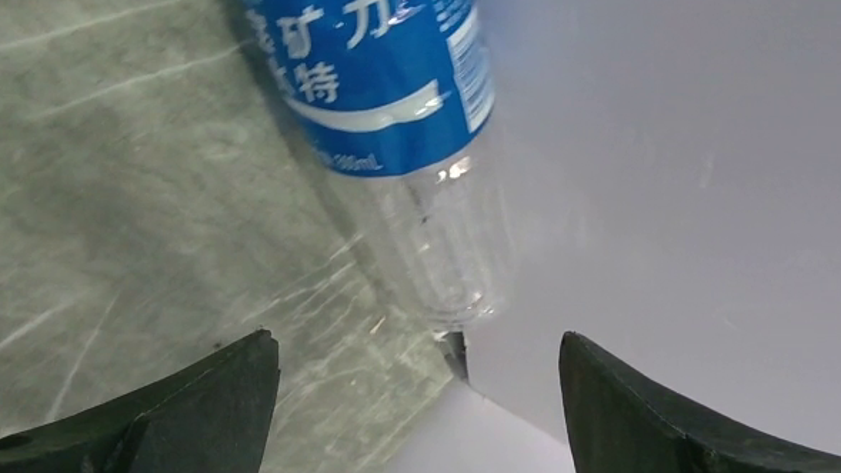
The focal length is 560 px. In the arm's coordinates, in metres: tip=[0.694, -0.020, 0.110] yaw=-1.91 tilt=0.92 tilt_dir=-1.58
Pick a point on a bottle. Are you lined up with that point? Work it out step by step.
Bottle: at (363, 20)
Spot straight below the gripper: (219, 234)
Gap right in the picture: about 0.026 m
Gap up in the picture: about 0.072 m
Picture right, in the arm's axes = (cos(yaw), sin(yaw)) = (cos(-1.91), sin(-1.91)) = (-0.333, -0.943)
Picture up, in the arm's axes = (-sin(yaw), cos(yaw)) = (0.943, -0.333)
Move = gap right * picture right + gap up * picture up = 0.026 * (-0.333, -0.943) + 0.072 * (0.943, -0.333) = (0.059, -0.048) m
New position = tip + move = (0.694, -0.020) + (0.059, -0.048) = (0.753, -0.068) m
Distance to move = sqrt(0.059^2 + (-0.048)^2) = 0.076 m
Lined up (within 0.02 m)? 0.076 >= 0.02, so no
